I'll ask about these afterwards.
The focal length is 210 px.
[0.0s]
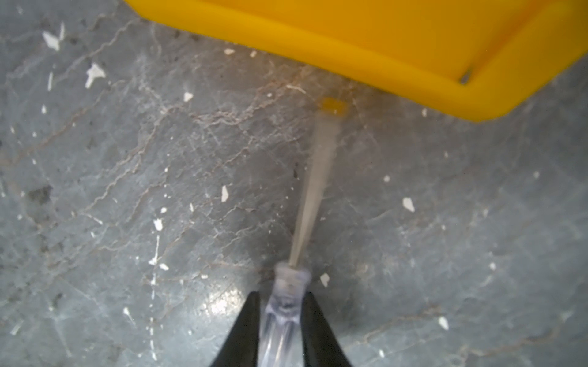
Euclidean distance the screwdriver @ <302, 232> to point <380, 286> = 4.4 cm
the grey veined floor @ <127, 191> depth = 9.9 cm
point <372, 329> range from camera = 9.9 cm
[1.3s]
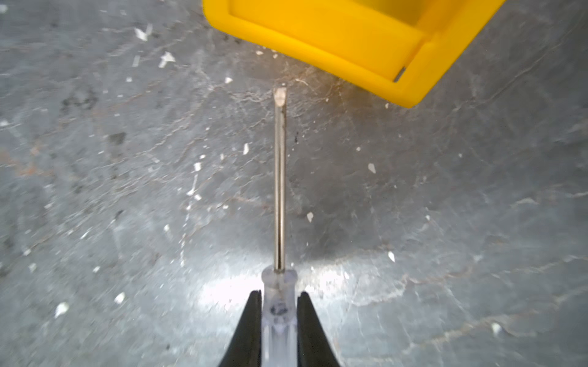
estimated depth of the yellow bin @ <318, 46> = 10.4 cm
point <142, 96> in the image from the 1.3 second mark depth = 14.3 cm
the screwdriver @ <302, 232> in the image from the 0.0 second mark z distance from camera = 9.6 cm
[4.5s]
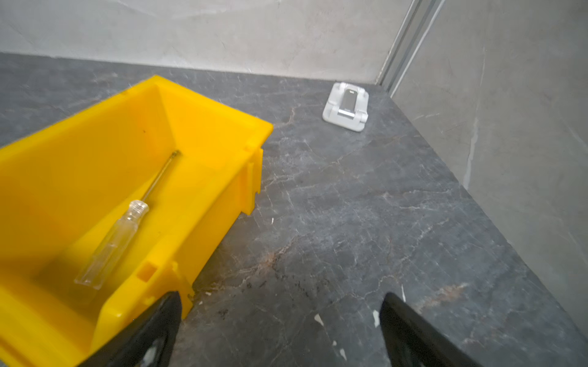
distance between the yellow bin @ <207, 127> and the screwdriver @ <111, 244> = 11.5 cm
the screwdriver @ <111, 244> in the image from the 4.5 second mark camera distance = 15.8 cm
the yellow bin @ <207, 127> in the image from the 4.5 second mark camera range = 18.7 cm
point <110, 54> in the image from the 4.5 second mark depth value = 35.8 cm
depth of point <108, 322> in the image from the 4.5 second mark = 8.1 cm
